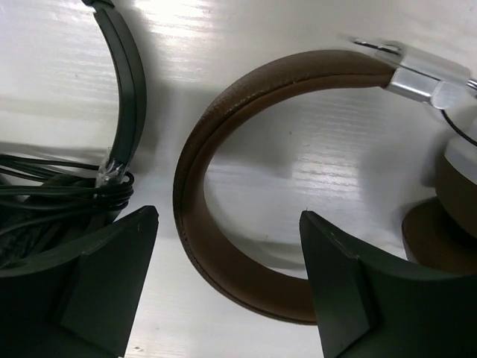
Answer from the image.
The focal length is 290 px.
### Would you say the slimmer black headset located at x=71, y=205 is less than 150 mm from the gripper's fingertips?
yep

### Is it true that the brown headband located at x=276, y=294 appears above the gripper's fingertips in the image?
nope

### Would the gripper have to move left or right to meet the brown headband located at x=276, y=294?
right

